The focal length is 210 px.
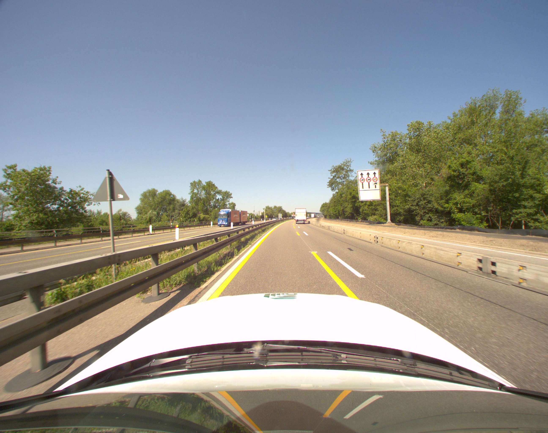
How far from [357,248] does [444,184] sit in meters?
17.7

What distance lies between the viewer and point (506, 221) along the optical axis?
646 inches

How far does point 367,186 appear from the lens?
28300mm

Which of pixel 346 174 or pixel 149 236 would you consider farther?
pixel 346 174

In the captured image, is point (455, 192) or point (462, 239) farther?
point (455, 192)

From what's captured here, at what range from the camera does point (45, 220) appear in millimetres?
20575

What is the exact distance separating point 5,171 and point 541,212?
42316 mm

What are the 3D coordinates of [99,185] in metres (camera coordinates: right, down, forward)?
(-4.36, -0.71, 5.02)

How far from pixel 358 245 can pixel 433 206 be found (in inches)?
680

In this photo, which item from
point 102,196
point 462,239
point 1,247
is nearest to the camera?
point 102,196

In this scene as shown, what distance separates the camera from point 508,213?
15393 mm

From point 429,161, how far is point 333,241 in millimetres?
25134

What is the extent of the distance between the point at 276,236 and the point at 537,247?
13832 millimetres

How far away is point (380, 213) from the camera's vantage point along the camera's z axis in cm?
3698

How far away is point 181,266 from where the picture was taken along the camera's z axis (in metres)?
4.59

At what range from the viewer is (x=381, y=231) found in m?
19.9

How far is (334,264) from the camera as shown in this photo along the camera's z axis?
21.8 ft

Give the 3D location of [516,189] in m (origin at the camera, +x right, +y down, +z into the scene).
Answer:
(17.22, -1.80, 14.78)

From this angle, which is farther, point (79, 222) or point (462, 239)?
point (79, 222)

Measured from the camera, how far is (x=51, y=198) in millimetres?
21145

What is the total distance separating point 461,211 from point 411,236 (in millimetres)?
7622

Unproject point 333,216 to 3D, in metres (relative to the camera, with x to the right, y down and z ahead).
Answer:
(19.51, 0.50, 71.56)

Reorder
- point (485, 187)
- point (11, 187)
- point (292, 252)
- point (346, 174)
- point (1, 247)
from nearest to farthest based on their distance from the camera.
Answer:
1. point (292, 252)
2. point (1, 247)
3. point (485, 187)
4. point (11, 187)
5. point (346, 174)
